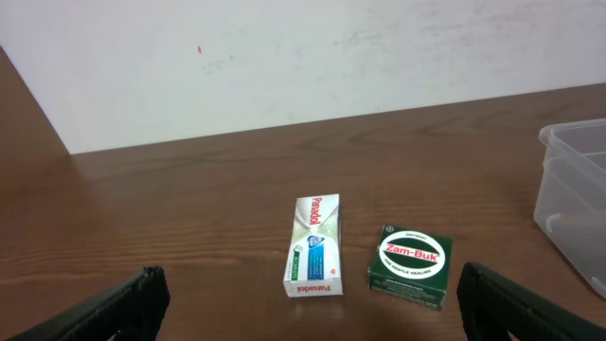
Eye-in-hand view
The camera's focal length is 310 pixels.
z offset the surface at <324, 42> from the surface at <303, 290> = 10.5 in
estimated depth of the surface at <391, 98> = 23.1 in
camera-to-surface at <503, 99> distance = 22.3 in
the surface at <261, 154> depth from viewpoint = 20.7 in
